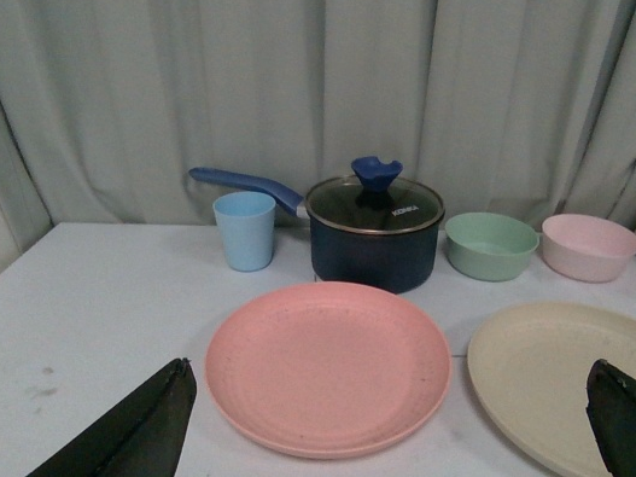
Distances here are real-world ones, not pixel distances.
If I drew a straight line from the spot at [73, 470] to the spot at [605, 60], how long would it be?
0.685 metres.
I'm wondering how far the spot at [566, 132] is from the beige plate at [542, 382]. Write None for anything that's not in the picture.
0.340 metres.
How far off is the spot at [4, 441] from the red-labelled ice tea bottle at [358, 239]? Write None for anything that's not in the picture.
None
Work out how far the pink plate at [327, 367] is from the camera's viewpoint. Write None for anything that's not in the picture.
0.464 metres.
